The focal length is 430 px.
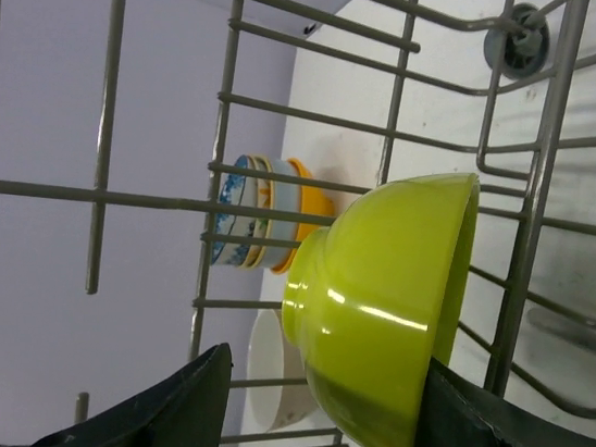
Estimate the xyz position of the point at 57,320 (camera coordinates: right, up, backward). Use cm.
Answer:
(-35.2, -14.2, -63.3)

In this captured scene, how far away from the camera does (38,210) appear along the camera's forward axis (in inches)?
23.56

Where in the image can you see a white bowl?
(272, 372)

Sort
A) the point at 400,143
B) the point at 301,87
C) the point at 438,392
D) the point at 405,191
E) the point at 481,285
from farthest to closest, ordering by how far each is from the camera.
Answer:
1. the point at 301,87
2. the point at 400,143
3. the point at 481,285
4. the point at 405,191
5. the point at 438,392

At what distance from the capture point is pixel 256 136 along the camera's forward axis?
0.681 m

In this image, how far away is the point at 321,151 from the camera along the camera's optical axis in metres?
0.470

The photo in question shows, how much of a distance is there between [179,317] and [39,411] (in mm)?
244

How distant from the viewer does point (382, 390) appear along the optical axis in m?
0.108

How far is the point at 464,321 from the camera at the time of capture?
0.248 m

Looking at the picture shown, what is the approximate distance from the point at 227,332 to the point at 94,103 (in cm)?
40.4

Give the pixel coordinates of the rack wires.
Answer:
(258, 213)

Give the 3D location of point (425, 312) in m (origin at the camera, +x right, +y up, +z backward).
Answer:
(0.031, -0.022, -0.103)

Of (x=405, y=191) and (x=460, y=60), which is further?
(x=460, y=60)

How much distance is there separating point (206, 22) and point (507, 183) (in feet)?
1.765

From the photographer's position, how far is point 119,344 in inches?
26.41

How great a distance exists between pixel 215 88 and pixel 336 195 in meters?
0.319

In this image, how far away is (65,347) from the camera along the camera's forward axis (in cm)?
64.4

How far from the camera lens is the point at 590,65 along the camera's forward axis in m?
0.181

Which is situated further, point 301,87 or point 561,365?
point 301,87
